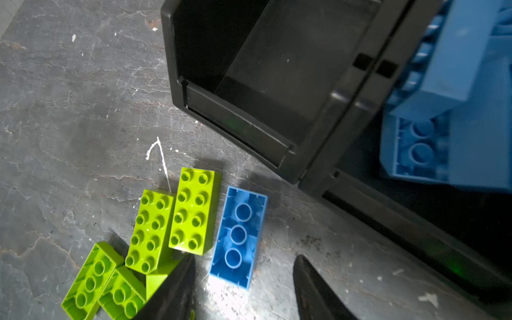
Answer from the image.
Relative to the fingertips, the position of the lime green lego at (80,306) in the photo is lower.
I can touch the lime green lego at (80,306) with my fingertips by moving 152 mm left, 103 mm down and 32 mm forward.
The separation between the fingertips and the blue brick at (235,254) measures 44 mm.
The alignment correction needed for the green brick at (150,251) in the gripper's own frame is 76 mm left and 42 mm down.
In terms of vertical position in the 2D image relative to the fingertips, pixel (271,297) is further down.
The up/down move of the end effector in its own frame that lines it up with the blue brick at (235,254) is 33 mm down.
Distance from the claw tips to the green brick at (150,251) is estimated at 96 mm.
